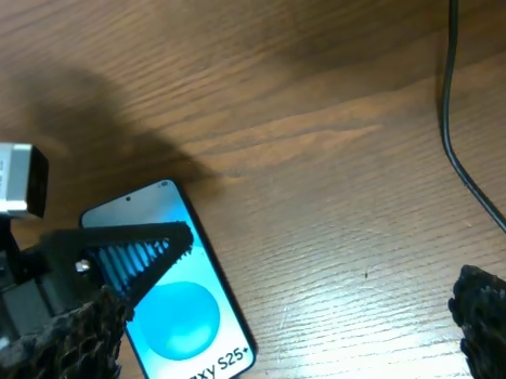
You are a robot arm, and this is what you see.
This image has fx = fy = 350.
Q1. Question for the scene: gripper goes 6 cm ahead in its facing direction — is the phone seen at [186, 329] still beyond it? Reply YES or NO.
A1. YES

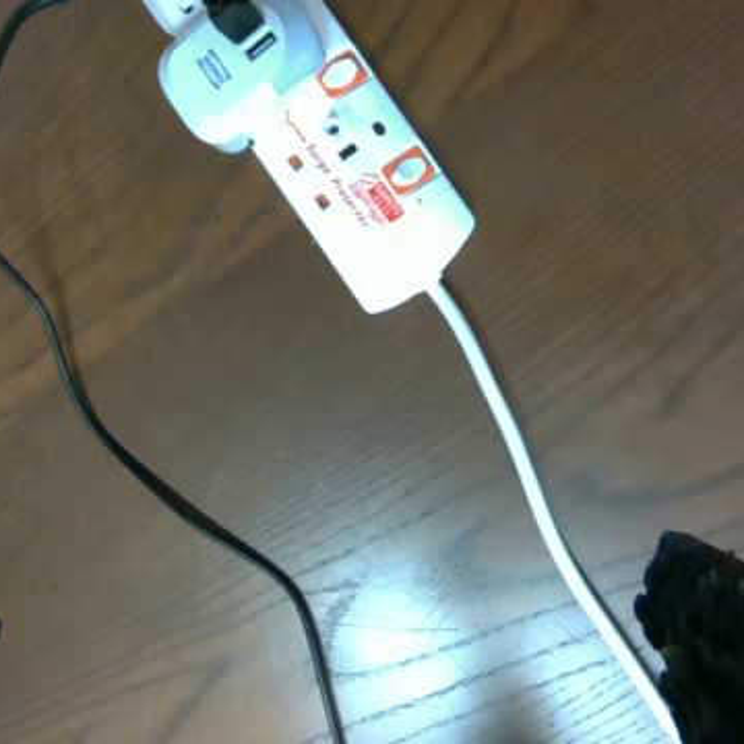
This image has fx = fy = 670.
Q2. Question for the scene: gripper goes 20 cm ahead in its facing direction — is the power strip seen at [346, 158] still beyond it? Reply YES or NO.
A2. YES

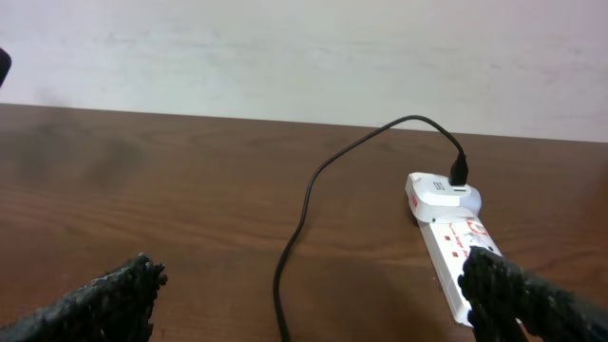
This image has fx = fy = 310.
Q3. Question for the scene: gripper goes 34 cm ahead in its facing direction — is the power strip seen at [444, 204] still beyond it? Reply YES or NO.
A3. NO

